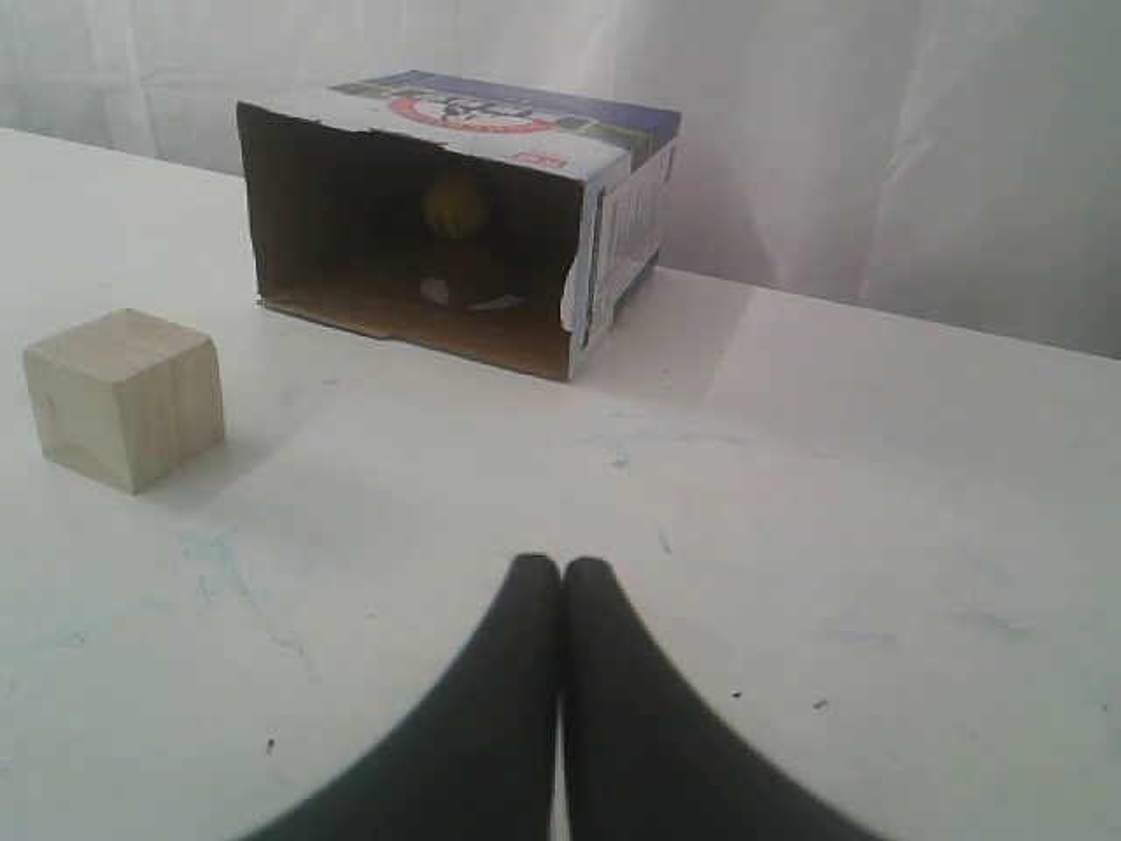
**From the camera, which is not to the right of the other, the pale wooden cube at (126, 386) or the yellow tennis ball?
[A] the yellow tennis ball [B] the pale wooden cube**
[B] the pale wooden cube

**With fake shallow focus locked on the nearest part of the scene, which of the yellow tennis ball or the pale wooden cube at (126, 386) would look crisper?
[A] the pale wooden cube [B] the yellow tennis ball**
[A] the pale wooden cube

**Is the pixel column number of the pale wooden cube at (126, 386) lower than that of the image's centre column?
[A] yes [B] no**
[A] yes

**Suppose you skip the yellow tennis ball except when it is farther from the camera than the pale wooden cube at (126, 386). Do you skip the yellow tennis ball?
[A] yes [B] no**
[B] no

